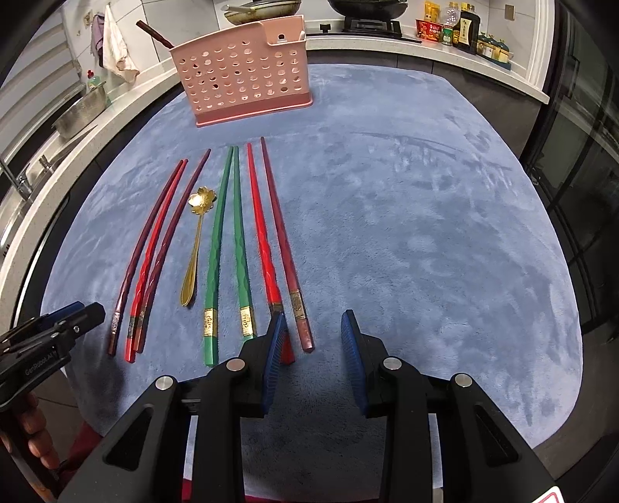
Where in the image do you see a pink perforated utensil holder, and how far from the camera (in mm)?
(243,73), 239 mm

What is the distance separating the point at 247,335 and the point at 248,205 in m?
0.116

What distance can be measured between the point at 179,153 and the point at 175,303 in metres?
0.229

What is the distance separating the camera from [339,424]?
0.114m

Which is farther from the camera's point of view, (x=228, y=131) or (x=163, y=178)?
(x=228, y=131)

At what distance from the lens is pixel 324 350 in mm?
139

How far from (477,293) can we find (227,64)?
37.2 cm

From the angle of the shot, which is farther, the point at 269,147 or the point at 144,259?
the point at 269,147

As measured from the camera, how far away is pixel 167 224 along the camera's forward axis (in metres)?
0.207

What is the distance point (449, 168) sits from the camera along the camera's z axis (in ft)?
0.689

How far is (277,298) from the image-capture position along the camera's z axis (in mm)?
156

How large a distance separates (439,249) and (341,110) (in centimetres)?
23.9

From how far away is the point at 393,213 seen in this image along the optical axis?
0.185m

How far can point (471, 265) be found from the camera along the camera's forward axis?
0.155 metres

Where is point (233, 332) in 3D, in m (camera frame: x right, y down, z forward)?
(-0.052, 0.048, 0.149)

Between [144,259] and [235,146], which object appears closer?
[144,259]

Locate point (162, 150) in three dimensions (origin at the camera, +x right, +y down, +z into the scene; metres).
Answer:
(-0.230, -0.170, 0.291)

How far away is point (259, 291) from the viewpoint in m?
0.163
